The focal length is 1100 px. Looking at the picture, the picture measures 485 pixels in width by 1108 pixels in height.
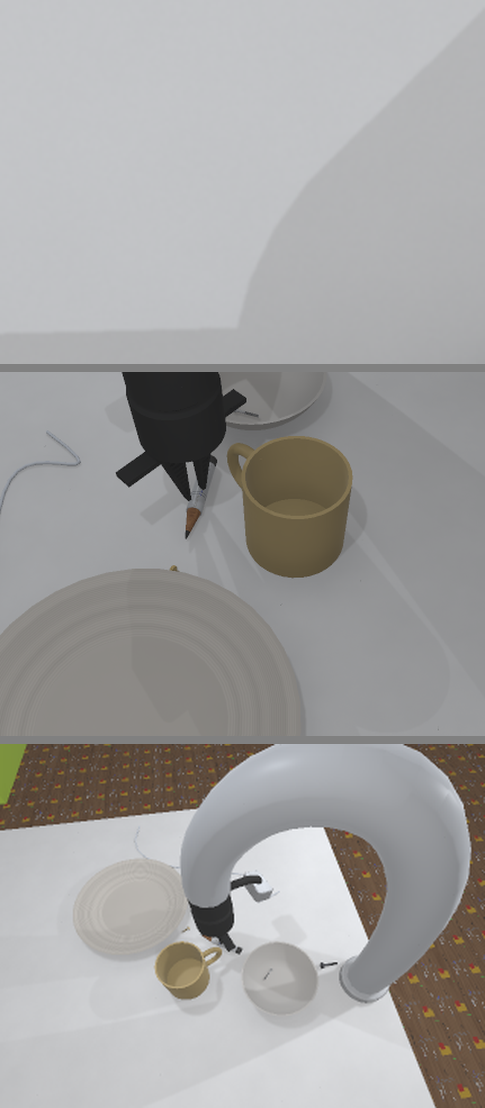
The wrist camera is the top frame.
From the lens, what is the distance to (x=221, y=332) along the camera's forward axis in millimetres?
134

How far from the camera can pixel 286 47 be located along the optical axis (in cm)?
12.4

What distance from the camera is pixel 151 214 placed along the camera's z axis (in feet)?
0.427

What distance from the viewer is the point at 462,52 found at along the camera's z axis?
0.124 metres

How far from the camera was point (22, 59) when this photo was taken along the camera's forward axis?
0.413 feet

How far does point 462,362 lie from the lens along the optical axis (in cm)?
13.4

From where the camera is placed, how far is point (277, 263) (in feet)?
0.431
